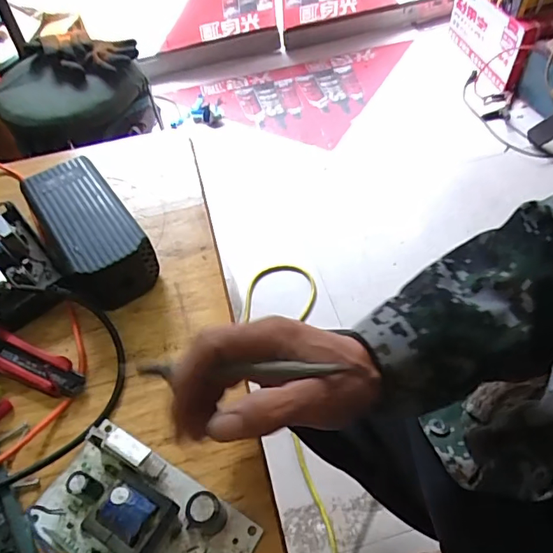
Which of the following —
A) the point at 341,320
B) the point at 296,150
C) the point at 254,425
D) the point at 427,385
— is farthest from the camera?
the point at 296,150

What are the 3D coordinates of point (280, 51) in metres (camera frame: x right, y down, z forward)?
(0.014, -0.787, 1.686)

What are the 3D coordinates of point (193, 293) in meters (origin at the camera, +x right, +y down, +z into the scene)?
(-0.078, 0.016, 0.455)

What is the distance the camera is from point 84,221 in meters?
0.433

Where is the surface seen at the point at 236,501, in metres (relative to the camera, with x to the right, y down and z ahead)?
(-0.028, 0.159, 0.343)

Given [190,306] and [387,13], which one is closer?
[190,306]

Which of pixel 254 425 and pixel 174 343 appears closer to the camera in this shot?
pixel 254 425

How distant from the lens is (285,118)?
1431 mm

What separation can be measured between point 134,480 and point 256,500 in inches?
3.40

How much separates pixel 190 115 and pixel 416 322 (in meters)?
1.308

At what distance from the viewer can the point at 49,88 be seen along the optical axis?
2.993 feet

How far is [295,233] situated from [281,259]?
108 millimetres

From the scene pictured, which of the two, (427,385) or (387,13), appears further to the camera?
(387,13)

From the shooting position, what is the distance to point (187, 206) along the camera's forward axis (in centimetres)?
53.0

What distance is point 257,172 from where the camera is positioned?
4.918 ft

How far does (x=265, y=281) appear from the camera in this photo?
3.647 ft

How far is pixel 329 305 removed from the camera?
107.8cm

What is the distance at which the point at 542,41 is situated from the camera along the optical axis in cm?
132.7

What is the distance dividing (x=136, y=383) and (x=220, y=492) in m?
0.115

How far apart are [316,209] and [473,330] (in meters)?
1.233

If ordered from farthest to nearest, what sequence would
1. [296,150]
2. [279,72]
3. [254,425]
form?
[279,72]
[296,150]
[254,425]

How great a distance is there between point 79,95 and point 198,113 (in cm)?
61.6

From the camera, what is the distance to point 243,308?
1.071 metres
